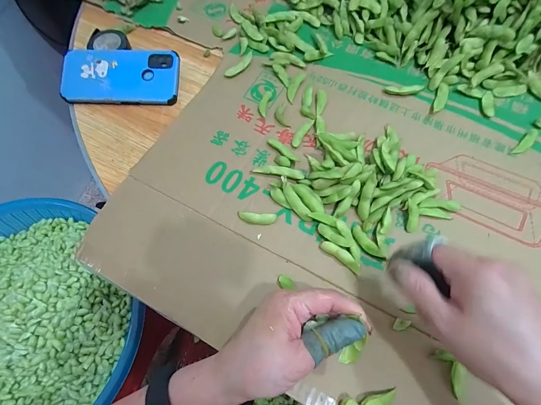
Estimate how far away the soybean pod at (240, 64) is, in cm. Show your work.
Edges: (225, 76), (252, 53)
Real size across the line of sight ≈ 5.1 cm
Size in the image = √((252 − 225)² + (76 − 53)²) = 35 px
Focal length ≈ 280 px
Distance = focal length × real size ÷ size in the image = 280 × 5.1 ÷ 35 = 40.8 cm
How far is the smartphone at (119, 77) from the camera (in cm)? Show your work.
Edges: (61, 75), (179, 78)
Real size across the line of sight ≈ 16.9 cm
Size in the image = √((179 − 61)² + (78 − 75)²) = 118 px
Distance = focal length × real size ÷ size in the image = 280 × 16.9 ÷ 118 = 40.1 cm
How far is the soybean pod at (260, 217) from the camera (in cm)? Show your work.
Edges: (237, 215), (277, 218)
Real size across the line of sight ≈ 4.5 cm
Size in the image = √((277 − 237)² + (218 − 215)²) = 40 px
Distance = focal length × real size ÷ size in the image = 280 × 4.5 ÷ 40 = 31.5 cm
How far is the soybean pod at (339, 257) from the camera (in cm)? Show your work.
Edges: (321, 242), (359, 269)
Real size across the line of sight ≈ 5.0 cm
Size in the image = √((359 − 321)² + (269 − 242)²) = 47 px
Distance = focal length × real size ÷ size in the image = 280 × 5.0 ÷ 47 = 29.8 cm
